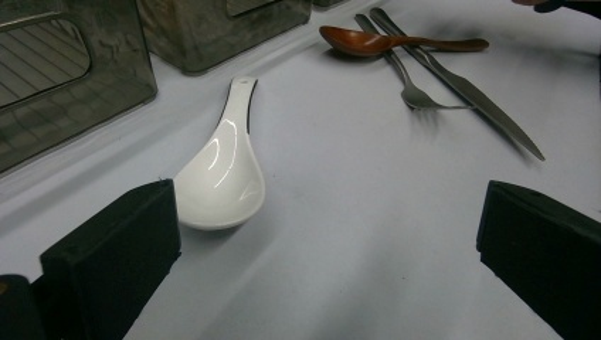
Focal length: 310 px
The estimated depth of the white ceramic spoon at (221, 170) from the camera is 6 inches.
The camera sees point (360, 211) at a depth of 6 inches.
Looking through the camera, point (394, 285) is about 5 inches away.
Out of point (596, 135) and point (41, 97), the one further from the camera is point (596, 135).
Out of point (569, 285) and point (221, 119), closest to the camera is point (569, 285).
